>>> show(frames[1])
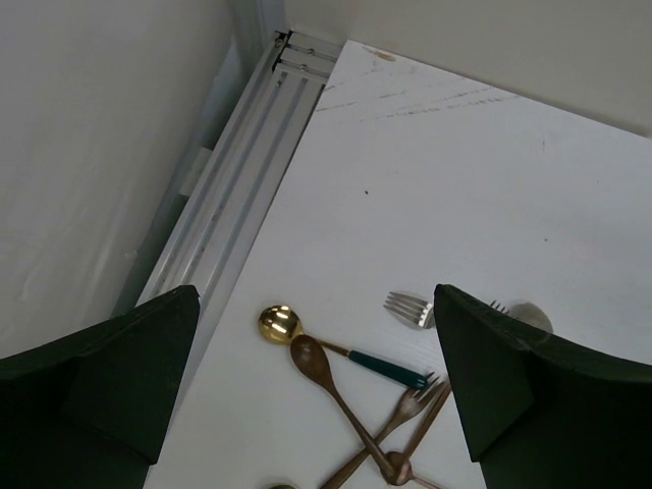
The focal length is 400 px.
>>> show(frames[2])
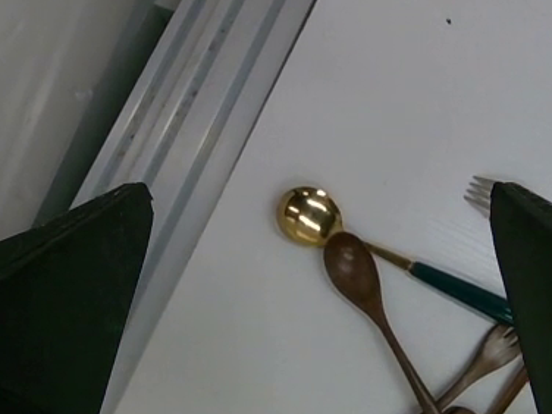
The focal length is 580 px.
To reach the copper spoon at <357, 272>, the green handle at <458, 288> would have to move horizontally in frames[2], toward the left.
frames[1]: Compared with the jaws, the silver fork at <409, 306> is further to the right in the image.
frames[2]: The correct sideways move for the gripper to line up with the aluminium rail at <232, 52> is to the left.
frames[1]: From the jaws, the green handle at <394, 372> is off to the right as seen in the photo.
